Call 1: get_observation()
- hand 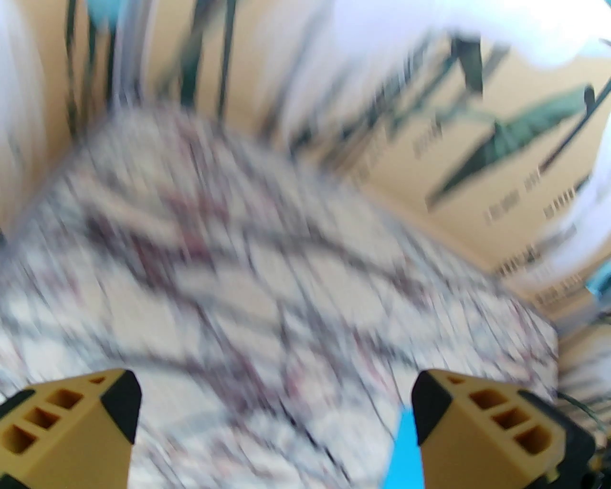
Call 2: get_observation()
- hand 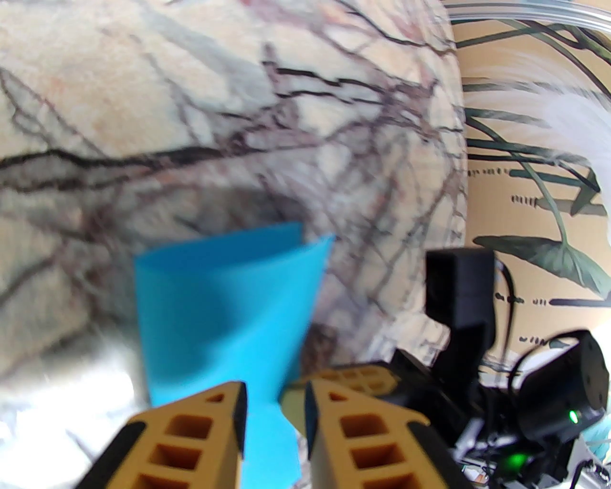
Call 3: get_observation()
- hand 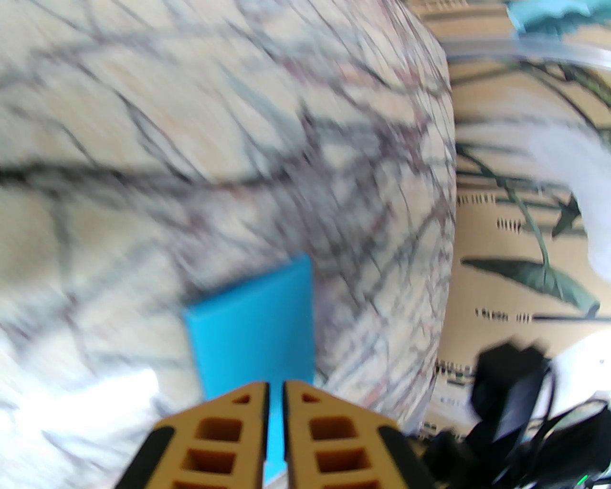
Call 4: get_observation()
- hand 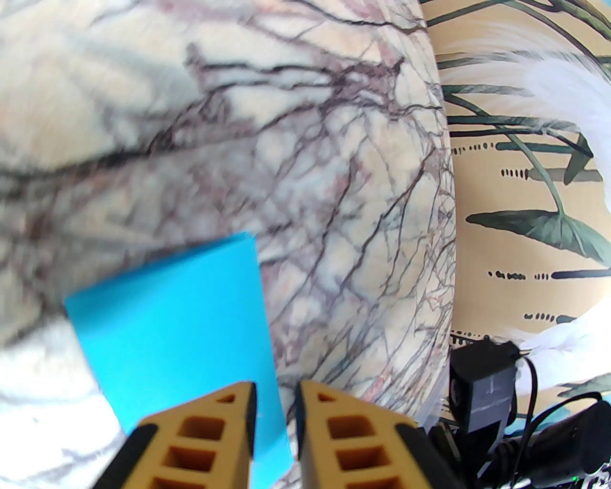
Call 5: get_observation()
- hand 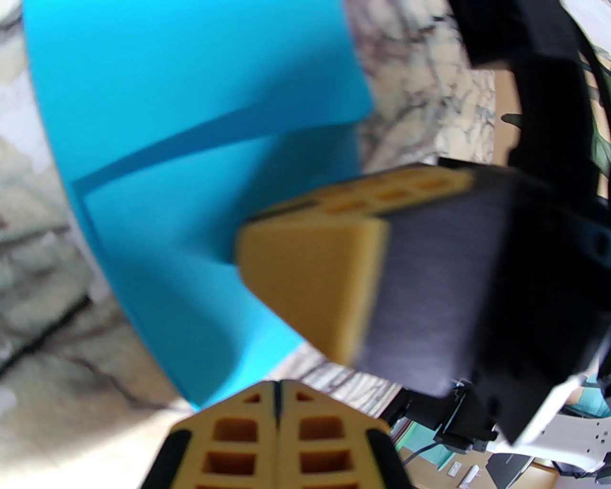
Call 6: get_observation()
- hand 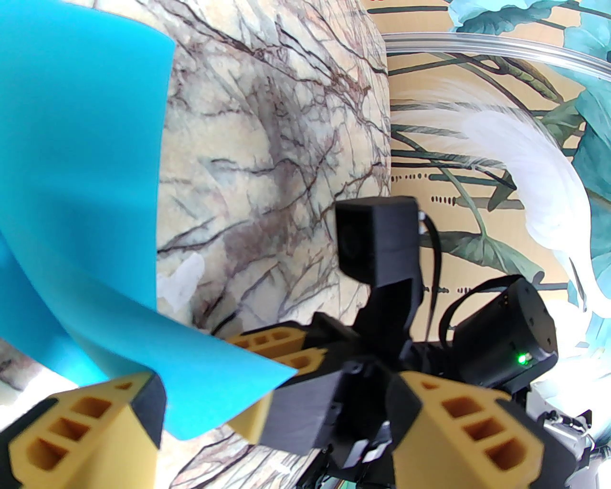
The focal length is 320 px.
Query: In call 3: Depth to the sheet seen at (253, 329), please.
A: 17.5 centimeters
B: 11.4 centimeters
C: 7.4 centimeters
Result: A: 17.5 centimeters
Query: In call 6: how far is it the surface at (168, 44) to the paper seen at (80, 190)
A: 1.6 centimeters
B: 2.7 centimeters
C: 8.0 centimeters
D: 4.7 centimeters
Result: C: 8.0 centimeters
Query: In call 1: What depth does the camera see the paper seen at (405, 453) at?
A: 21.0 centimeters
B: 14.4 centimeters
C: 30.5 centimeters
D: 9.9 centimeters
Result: C: 30.5 centimeters
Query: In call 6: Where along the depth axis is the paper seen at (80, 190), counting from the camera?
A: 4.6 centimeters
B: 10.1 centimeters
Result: B: 10.1 centimeters
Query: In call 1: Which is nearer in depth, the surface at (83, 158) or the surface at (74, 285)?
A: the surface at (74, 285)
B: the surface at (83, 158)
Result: A: the surface at (74, 285)
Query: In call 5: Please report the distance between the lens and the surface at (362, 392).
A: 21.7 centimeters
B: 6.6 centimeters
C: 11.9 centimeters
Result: A: 21.7 centimeters
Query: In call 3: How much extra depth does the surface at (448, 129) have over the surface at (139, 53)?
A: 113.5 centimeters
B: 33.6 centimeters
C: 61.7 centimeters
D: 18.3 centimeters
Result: B: 33.6 centimeters
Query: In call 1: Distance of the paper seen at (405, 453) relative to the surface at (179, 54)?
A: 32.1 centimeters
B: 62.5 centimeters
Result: B: 62.5 centimeters
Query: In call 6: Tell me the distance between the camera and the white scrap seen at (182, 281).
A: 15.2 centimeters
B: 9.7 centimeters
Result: A: 15.2 centimeters
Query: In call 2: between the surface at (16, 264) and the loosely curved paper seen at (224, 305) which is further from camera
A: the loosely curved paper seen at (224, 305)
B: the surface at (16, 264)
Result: A: the loosely curved paper seen at (224, 305)
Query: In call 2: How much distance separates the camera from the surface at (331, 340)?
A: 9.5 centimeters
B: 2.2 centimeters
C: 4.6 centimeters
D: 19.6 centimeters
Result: D: 19.6 centimeters
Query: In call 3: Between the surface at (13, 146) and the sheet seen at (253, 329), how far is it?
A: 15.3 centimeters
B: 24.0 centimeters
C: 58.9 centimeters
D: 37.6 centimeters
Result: A: 15.3 centimeters
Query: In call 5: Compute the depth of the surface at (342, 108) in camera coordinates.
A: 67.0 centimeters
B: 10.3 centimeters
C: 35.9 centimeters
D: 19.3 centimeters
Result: B: 10.3 centimeters
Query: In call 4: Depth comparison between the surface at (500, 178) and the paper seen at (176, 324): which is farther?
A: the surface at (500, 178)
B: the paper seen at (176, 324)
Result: A: the surface at (500, 178)
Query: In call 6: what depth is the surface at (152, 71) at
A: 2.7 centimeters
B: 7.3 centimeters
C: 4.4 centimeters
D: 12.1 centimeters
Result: D: 12.1 centimeters
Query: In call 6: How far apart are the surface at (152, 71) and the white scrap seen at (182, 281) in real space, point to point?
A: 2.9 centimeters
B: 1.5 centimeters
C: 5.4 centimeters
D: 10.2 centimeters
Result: D: 10.2 centimeters
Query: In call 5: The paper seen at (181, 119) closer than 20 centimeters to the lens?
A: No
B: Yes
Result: B: Yes
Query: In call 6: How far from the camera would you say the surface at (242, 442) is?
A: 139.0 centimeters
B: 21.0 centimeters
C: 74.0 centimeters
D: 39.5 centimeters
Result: B: 21.0 centimeters
